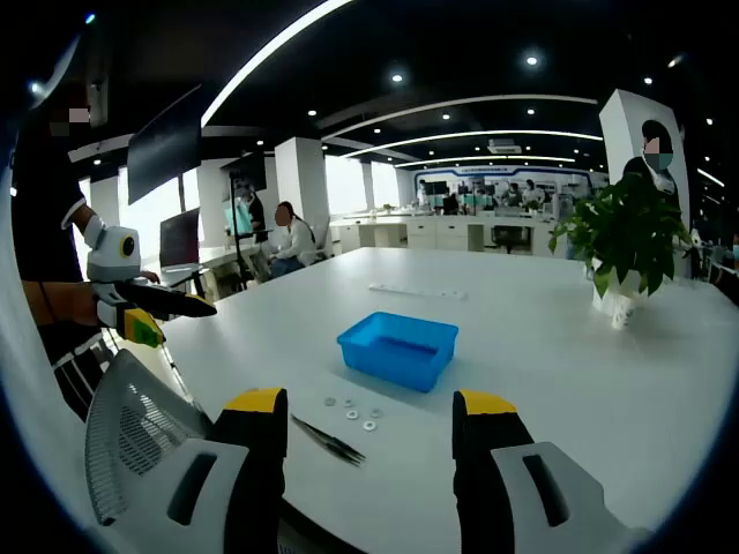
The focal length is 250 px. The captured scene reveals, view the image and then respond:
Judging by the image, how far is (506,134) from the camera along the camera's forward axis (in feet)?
13.337

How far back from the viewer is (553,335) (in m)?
0.379

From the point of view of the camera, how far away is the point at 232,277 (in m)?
2.727

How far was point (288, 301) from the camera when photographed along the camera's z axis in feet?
2.345

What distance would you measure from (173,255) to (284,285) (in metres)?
0.536

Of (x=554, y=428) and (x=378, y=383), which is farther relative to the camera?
(x=378, y=383)

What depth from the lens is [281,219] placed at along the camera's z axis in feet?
7.524

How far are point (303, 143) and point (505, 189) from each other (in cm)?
441.6

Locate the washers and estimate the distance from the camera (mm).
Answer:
(352, 414), 287 mm

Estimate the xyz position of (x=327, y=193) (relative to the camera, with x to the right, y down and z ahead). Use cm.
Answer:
(-85.5, -171.8, 443.8)

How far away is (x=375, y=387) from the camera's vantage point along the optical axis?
0.339 m

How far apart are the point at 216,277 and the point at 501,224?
3.525 metres

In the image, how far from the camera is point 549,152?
4.182 metres

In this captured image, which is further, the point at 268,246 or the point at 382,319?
the point at 268,246

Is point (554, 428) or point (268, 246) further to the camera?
point (268, 246)

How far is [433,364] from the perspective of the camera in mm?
298

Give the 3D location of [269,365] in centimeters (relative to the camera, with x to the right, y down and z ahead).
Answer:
(-18.9, 15.3, 40.5)

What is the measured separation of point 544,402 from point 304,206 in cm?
433.5
